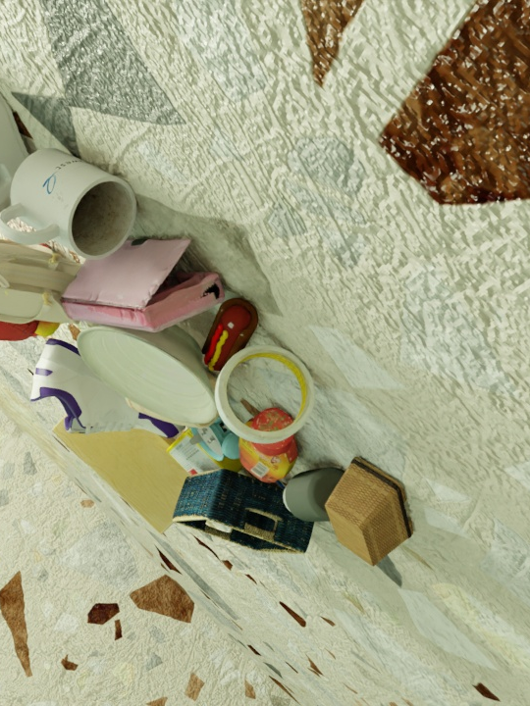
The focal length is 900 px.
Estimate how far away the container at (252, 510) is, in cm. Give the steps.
Edges: (180, 490), (312, 529)
Real size: about 18.8 cm
Size in the image = sqrt((312 - 180)^2 + (529 - 490)^2) = 138 px
Distance = focal length * real size / size in the image = 900 * 18.8 / 138 = 122.6 cm
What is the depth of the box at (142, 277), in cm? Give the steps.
Edges: (61, 299), (190, 244)
Real size: about 14.5 cm
Size in the image = sqrt((190 - 61)^2 + (299 - 244)^2) = 140 px
Distance = focal length * real size / size in the image = 900 * 14.5 / 140 = 93.2 cm
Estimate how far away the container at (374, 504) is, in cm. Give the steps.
Edges: (336, 484), (411, 535)
Real size: about 9.7 cm
Size in the image = sqrt((411 - 336)^2 + (535 - 484)^2) = 91 px
Distance = focal length * real size / size in the image = 900 * 9.7 / 91 = 95.9 cm
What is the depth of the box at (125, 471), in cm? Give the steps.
Edges: (59, 423), (170, 525)
Real size: about 25.0 cm
Size in the image = sqrt((170 - 59)^2 + (525 - 423)^2) = 151 px
Distance = focal length * real size / size in the image = 900 * 25.0 / 151 = 149.0 cm
